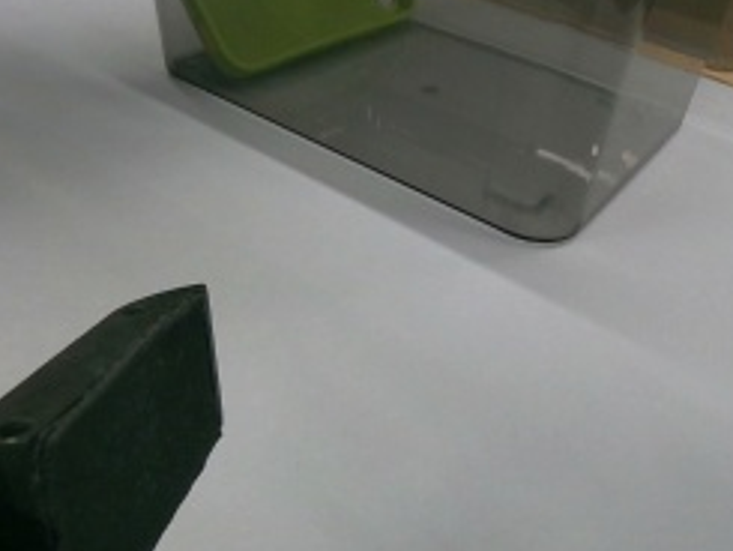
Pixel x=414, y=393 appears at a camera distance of 183 millimeters.
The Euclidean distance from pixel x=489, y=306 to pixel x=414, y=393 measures 45 millimeters.
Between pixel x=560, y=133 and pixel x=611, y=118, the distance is 18 millimeters.
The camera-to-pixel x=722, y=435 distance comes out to 172 millimeters.
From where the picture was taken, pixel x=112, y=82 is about 323 millimeters away.
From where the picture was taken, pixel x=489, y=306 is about 211 millimeters away.
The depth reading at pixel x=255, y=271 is 221 millimeters.
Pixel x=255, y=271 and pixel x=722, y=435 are 152 millimeters apart.
